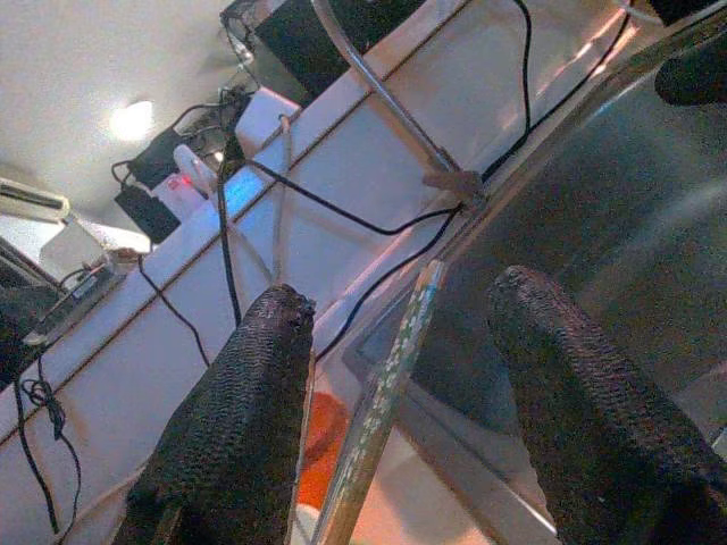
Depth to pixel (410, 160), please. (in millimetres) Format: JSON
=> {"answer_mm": 585}
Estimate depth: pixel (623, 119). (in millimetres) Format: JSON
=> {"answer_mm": 522}
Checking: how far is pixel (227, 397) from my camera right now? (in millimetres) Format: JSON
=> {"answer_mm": 66}
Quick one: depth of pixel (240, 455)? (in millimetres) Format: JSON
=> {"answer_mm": 61}
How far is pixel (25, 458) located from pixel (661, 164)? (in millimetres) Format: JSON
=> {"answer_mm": 788}
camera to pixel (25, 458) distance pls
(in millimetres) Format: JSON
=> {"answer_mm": 498}
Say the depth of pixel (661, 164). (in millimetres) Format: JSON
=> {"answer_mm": 525}
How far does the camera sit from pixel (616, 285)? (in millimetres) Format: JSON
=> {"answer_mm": 528}
